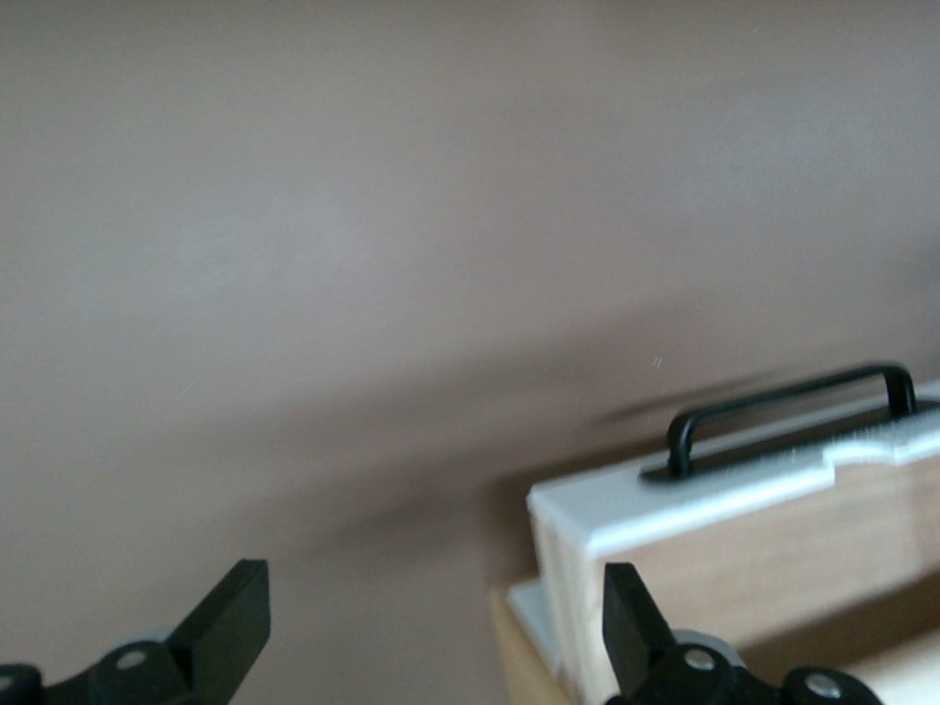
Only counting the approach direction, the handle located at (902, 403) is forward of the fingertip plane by 18.4 centimetres.
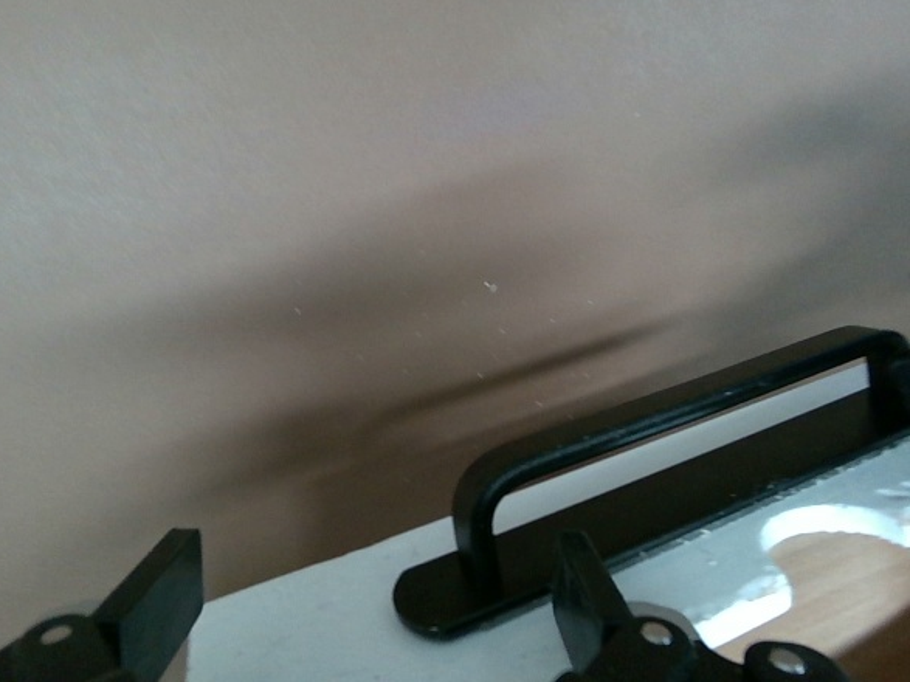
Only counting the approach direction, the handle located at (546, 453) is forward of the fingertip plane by 1.9 centimetres.
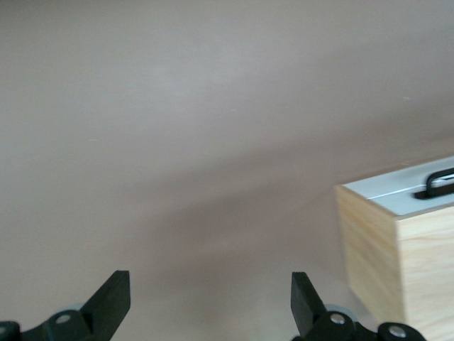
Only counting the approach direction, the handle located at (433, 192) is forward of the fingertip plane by 27.6 centimetres.
